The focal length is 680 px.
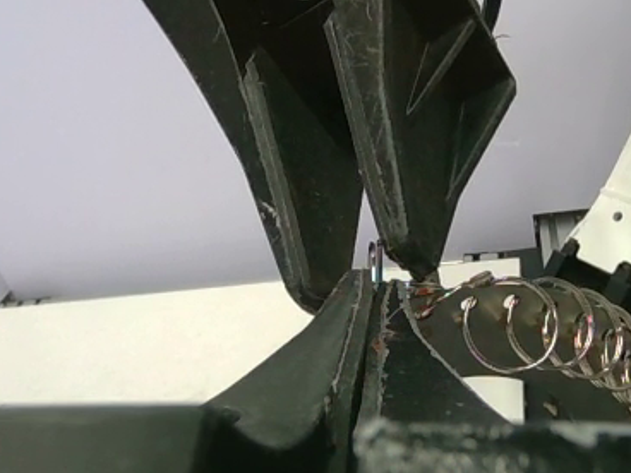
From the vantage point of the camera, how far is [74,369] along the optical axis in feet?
2.60

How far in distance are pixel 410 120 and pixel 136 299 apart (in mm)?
768

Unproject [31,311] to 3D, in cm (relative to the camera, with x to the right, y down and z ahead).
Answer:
(-37.0, 9.7, 93.5)

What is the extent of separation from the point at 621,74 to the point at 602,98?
0.03 m

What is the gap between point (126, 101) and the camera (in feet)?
2.68

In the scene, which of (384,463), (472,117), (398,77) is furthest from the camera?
(472,117)

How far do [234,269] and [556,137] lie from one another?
1.471ft

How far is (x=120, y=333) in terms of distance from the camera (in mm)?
829

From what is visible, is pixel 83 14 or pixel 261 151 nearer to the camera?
pixel 261 151

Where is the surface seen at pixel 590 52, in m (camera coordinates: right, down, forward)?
(0.283, -0.190, 0.661)

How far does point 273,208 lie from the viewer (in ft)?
0.58

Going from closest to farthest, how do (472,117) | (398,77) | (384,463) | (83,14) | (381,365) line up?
(384,463)
(381,365)
(398,77)
(472,117)
(83,14)

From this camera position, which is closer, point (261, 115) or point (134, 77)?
point (261, 115)

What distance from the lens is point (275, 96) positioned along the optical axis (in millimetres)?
184

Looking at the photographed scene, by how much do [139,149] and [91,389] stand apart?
28.7 cm

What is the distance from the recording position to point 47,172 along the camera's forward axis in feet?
2.95

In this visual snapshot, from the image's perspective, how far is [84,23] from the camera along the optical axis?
0.77 m

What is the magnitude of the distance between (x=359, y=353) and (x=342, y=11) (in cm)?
9.5

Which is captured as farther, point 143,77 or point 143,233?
point 143,233

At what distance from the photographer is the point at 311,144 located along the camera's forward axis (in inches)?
7.33

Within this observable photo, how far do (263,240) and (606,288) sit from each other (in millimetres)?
523

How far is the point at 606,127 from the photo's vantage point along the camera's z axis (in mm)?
699

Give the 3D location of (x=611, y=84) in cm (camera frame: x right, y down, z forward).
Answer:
(31.1, -16.0, 67.4)
